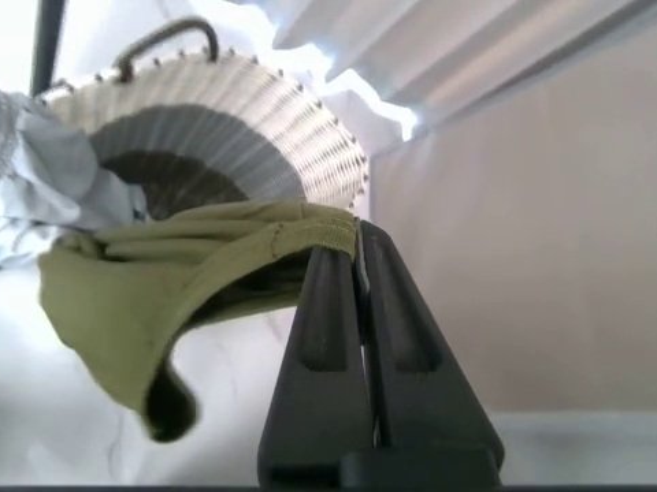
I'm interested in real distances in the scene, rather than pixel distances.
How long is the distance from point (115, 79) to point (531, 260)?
2.769 ft

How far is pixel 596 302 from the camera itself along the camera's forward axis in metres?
0.836

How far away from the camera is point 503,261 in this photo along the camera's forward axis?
39.30 inches

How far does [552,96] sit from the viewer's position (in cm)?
103.1

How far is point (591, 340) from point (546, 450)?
220mm

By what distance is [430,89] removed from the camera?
1.418m

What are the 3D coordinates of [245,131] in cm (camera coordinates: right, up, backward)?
(-14.6, 20.2, -77.9)

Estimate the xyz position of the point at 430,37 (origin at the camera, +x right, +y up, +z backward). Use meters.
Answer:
(0.279, 0.573, -1.219)

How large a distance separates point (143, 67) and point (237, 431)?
2.420 feet

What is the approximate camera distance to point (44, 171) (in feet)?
1.412

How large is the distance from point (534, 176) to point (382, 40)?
1.844 feet

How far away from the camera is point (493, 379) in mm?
937

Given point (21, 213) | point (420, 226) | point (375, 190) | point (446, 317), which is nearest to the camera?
point (21, 213)

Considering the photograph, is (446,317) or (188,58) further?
(446,317)

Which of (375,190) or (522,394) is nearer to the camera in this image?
(522,394)

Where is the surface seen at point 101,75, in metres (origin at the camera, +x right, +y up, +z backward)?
(-0.258, 0.195, -0.493)

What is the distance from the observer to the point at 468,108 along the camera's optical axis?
123.6 cm

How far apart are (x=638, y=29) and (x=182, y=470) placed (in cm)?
129.1

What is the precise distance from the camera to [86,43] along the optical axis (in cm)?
96.2

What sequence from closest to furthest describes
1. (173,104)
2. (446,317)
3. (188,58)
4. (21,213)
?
(21,213) < (188,58) < (173,104) < (446,317)

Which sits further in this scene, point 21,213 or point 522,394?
point 522,394

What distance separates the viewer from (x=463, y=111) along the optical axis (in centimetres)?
124.4

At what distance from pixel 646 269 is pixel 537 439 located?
36.9cm
